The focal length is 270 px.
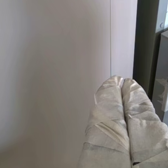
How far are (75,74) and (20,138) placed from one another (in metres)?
0.165

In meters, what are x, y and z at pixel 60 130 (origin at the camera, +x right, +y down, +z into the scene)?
(-0.050, 0.101, 0.590)

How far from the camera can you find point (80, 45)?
0.489 meters

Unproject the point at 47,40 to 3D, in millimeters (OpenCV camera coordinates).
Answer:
(-58, -68, 442)

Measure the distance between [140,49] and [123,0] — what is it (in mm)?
149

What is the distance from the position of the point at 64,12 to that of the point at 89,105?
0.753 ft

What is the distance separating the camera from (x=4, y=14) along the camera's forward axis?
14.87 inches

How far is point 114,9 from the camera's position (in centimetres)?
49.3

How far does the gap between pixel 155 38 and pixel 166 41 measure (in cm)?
2.6

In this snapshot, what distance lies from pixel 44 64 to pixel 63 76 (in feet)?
0.172

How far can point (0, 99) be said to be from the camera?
0.449 m

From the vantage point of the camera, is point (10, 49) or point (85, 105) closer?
point (10, 49)

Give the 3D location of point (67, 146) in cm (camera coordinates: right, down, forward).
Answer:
(-3.8, 14.7, 63.8)

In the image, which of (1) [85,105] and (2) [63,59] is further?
(1) [85,105]

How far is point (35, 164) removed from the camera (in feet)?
1.980

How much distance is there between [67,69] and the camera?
503mm

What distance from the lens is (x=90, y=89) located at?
57.2 cm

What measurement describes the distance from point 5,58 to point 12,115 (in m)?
0.118

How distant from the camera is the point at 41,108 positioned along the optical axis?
51.7 cm

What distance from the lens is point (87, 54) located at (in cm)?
51.1

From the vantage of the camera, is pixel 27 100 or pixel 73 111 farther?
pixel 73 111
